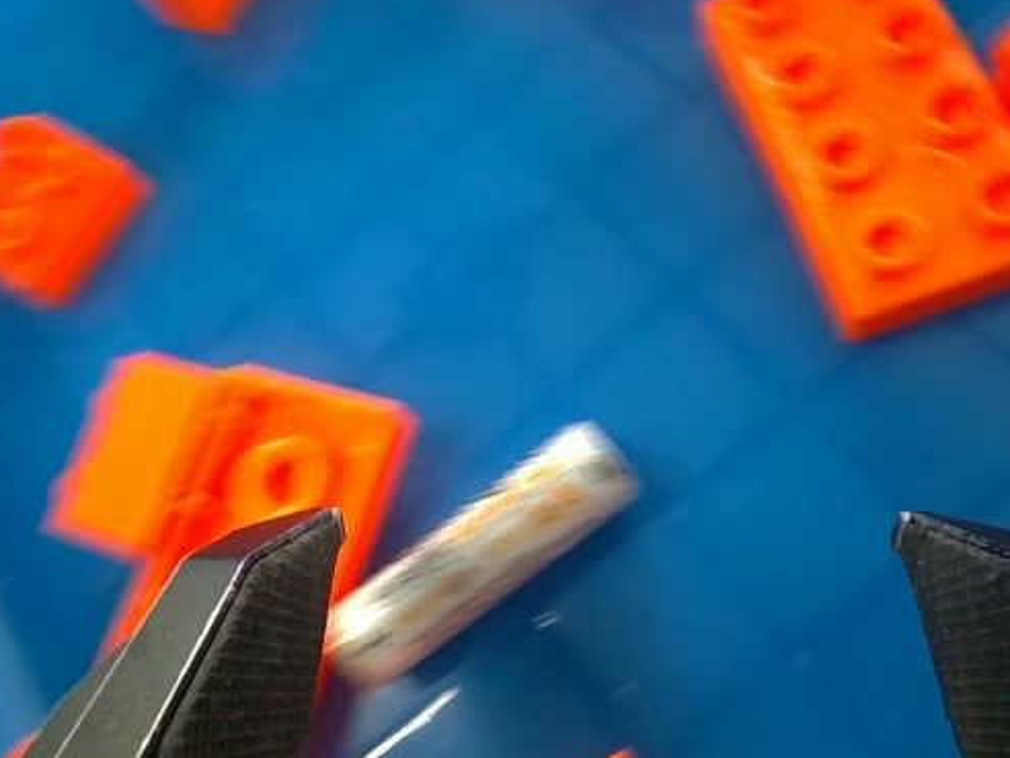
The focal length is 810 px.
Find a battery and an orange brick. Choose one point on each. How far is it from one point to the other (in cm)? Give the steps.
Battery: at (485, 545), depth ≈ 11.5 cm
Orange brick: at (232, 467), depth ≈ 12.5 cm
Gap in the image plane ≈ 4.1 cm
Depth gap = 12.5 - 11.5 = 1.0 cm
Distance = sqrt(gap in the image plane^2 + depth gap^2) = sqrt(4.1^2 + 1.0^2) = 4.2 cm
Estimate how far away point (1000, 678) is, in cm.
7.8
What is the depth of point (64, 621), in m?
0.138
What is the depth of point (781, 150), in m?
0.126
